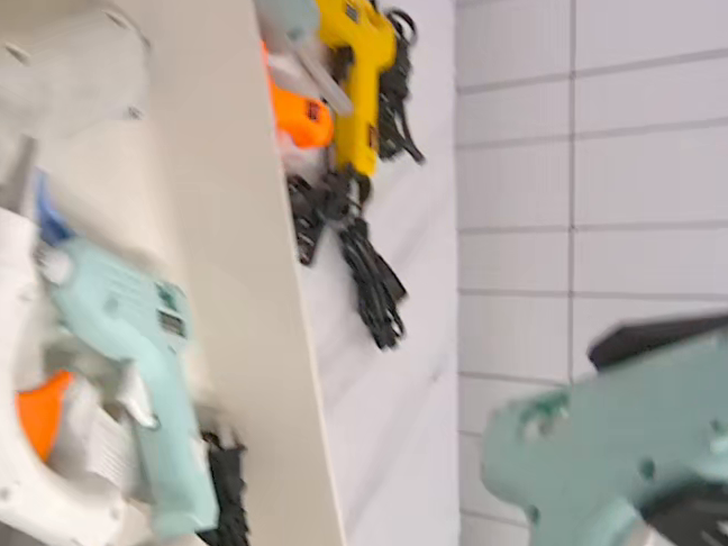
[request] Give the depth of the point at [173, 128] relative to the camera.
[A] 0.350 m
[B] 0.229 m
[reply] [A] 0.350 m
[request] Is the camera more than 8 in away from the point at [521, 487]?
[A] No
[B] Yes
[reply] [B] Yes
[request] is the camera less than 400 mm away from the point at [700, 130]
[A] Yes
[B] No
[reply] [B] No
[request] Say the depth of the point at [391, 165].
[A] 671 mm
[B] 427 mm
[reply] [A] 671 mm
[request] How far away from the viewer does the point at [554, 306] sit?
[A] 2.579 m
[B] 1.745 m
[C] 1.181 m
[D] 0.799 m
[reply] [D] 0.799 m
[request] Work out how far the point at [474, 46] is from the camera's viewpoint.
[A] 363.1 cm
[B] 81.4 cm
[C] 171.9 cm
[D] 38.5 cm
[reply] [B] 81.4 cm
